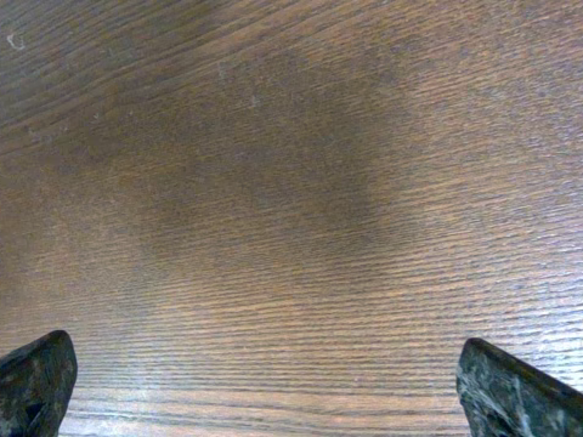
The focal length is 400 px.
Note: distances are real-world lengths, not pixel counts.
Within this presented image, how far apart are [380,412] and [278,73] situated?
0.458 feet

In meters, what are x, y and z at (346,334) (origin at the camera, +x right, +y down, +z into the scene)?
(0.022, 0.046, 0.158)

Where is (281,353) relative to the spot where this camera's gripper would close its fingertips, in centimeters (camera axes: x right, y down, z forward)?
(0.1, 2.3, 7.3)

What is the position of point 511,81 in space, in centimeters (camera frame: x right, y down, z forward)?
(7.2, -4.5, 13.2)

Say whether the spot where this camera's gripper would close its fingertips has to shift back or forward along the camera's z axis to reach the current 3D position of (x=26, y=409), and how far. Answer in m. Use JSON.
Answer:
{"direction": "back", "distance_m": 0.020}

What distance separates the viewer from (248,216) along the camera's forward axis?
6.52 inches

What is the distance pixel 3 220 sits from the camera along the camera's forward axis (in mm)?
212

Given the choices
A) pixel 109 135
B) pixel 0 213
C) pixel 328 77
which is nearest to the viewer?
pixel 328 77

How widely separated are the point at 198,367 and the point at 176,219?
0.07 m

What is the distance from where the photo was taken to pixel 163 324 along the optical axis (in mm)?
185

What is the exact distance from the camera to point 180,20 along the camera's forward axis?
166 mm

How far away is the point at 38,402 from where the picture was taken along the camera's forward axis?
7.8cm

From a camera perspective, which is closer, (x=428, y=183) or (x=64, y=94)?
(x=428, y=183)

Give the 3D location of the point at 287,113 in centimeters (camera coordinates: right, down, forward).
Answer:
(-0.2, -4.1, 15.6)

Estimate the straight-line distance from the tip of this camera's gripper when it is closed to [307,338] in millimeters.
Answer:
71

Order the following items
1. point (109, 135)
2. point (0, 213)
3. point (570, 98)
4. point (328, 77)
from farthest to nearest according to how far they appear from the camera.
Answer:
point (0, 213) → point (109, 135) → point (328, 77) → point (570, 98)

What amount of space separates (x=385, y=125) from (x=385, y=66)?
2.1 centimetres

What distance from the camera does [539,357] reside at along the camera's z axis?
5.42 inches

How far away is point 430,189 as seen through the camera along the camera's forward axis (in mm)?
143

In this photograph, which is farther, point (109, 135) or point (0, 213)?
point (0, 213)

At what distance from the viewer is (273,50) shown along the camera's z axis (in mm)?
155

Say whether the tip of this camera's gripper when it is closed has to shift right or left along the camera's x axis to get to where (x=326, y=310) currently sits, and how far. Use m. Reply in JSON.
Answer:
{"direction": "right", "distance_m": 0.019}

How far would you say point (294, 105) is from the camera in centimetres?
15.5

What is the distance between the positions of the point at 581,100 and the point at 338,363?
0.12 m

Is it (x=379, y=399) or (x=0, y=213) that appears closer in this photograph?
(x=379, y=399)

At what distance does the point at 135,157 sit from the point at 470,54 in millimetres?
143

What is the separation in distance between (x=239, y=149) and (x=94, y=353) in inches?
5.31
